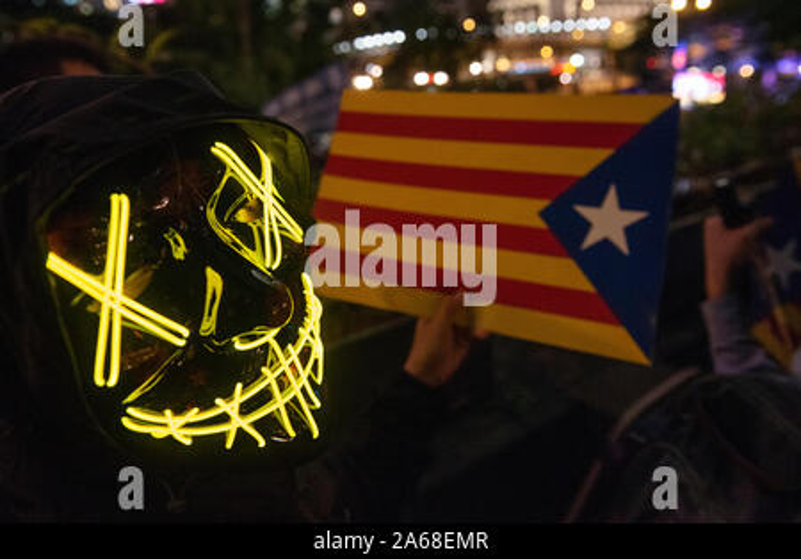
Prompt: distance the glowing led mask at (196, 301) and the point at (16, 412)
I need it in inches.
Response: 5.8 inches

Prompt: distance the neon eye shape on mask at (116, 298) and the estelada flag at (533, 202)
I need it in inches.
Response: 13.0 inches

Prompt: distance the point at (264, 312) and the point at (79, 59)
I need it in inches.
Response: 17.6 inches

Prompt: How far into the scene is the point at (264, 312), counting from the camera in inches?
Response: 16.5 inches

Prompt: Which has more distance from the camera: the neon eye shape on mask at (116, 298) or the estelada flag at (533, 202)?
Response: The estelada flag

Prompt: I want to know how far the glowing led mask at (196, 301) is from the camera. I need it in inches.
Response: 15.9 inches

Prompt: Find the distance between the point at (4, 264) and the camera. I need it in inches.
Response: 14.4 inches

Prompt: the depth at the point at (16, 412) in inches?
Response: 17.0 inches

